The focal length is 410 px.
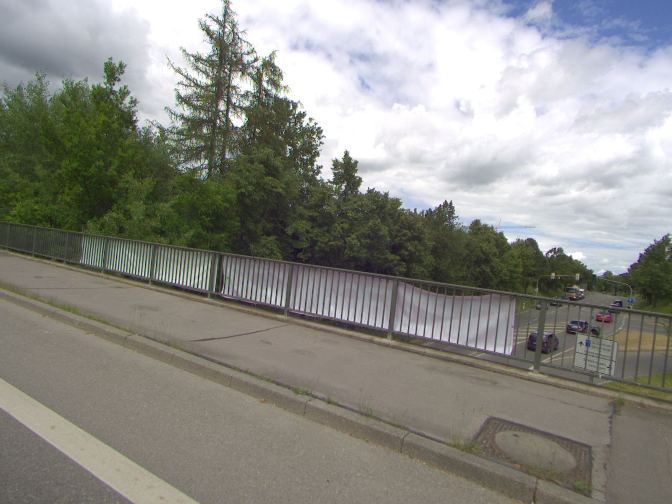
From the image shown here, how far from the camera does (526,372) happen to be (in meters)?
28.5

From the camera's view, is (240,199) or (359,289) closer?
(359,289)

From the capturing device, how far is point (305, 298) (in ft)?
25.7

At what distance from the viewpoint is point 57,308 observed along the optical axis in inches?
269

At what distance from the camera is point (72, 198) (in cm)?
1530

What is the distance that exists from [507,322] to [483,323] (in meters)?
0.34

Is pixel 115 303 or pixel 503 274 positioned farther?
pixel 503 274

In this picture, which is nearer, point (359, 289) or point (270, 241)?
point (359, 289)

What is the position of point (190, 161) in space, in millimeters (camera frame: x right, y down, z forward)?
(-7998, -4770, 23174)

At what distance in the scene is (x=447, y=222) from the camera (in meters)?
42.1

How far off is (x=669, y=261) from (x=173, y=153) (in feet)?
297

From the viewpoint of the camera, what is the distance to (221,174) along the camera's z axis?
24.4 metres

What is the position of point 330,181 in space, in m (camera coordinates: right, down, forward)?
(-0.38, -4.66, 28.66)

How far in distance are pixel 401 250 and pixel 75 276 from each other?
28523mm

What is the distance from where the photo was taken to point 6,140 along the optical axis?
1877cm

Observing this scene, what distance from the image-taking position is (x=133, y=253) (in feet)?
35.8

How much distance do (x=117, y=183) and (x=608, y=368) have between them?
962 inches

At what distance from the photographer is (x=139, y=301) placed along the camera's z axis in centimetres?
849

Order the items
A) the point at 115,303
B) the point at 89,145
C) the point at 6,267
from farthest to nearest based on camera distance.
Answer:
the point at 89,145, the point at 6,267, the point at 115,303

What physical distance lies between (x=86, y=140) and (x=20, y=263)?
4883 mm

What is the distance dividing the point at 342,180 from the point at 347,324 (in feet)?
77.6

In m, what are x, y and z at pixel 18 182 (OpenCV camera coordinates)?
(-12.14, -2.56, 16.25)

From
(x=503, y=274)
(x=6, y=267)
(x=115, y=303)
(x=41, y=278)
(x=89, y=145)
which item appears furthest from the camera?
(x=503, y=274)
